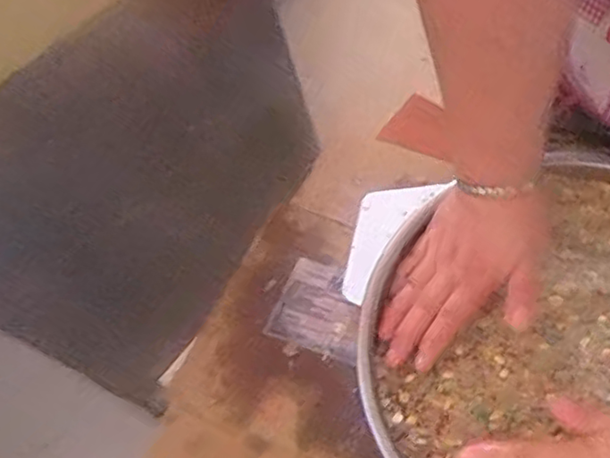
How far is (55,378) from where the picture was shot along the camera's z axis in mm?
1123

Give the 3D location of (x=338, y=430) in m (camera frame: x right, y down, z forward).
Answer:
(0.028, 0.166, 0.510)

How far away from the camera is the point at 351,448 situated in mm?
500

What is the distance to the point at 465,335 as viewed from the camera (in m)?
0.47

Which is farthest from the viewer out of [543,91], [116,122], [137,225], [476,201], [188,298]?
[188,298]

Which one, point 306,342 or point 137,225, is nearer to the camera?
point 306,342

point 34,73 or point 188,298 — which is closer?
point 34,73

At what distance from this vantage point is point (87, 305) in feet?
2.42

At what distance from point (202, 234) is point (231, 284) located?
0.21 meters

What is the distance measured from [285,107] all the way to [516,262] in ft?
1.34

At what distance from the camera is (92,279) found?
73.0 centimetres

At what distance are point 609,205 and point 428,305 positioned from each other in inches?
7.37

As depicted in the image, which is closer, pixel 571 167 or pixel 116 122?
pixel 571 167

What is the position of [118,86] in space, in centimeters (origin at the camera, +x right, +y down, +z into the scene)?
(-16.0, -12.4, 60.9)

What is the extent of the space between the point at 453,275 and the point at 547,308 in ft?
0.28

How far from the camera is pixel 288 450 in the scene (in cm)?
51.2

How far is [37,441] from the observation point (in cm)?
112.9

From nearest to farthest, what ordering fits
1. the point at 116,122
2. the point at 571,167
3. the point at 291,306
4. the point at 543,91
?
the point at 543,91 < the point at 571,167 < the point at 291,306 < the point at 116,122

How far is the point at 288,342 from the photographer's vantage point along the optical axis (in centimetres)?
55.8

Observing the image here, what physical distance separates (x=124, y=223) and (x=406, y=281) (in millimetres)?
355

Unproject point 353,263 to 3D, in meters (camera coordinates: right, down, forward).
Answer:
(0.046, 0.032, 0.584)

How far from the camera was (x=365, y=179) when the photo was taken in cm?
63.2

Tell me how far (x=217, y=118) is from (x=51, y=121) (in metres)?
0.18
